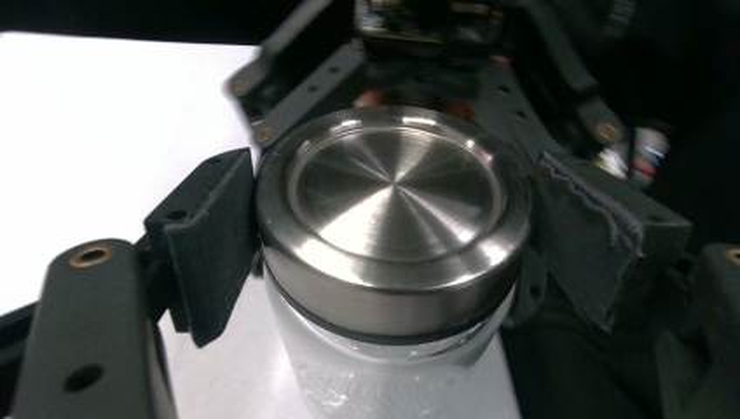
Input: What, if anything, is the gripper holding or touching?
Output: The gripper's padded jaws are closed around the silver metal lid of a clear container.
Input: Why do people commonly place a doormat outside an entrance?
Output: A doormat allows people to wipe dirt and moisture from their shoes before entering.
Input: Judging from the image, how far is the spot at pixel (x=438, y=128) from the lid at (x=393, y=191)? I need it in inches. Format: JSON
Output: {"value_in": 1.1}
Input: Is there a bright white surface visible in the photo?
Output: Yes, there is.
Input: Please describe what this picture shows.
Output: A dark robotic gripper with padded jaws is positioned around a clear container with a round, brushed-metal lid, with a white surface on the left and a dark background elsewhere.
